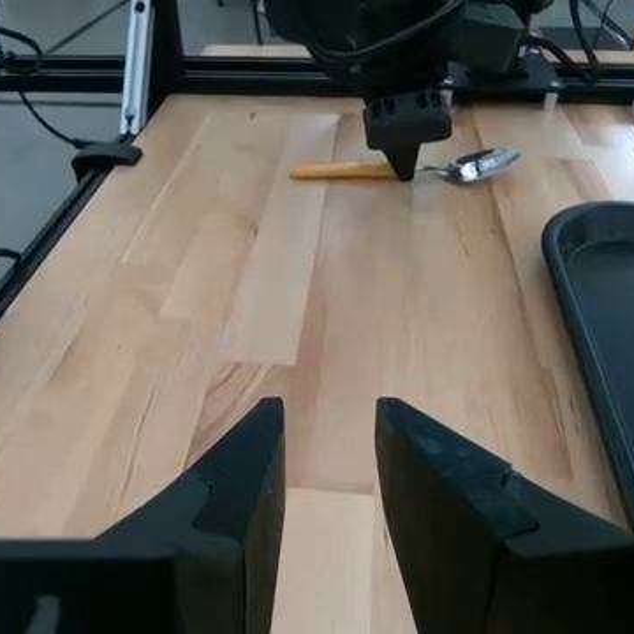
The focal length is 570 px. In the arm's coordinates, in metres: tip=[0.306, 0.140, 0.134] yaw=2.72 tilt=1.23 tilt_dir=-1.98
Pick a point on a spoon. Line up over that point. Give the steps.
Spoon: pixel (483, 166)
Spot straight below the gripper: below the picture
Gap right in the picture ≈ 0.151 m
Gap up in the picture ≈ 0.380 m
Picture right, in the arm's axes = (cos(yaw), sin(yaw)) = (cos(2.72), sin(2.72)) = (-0.912, 0.409)
Picture up, in the arm's axes = (-sin(yaw), cos(yaw)) = (-0.409, -0.912)
Move = gap right × picture right + gap up × picture up = 0.151 × (-0.912, 0.409) + 0.380 × (-0.409, -0.912) = (-0.293, -0.285) m
Goal = tip + move = (0.306, 0.140) + (-0.293, -0.285) = (0.013, -0.145) m
Distance to move = √((-0.293)² + (-0.285)²) = 0.409 m
Lined up to begin with (within 0.02 m)? 0.409 ≥ 0.02, so no
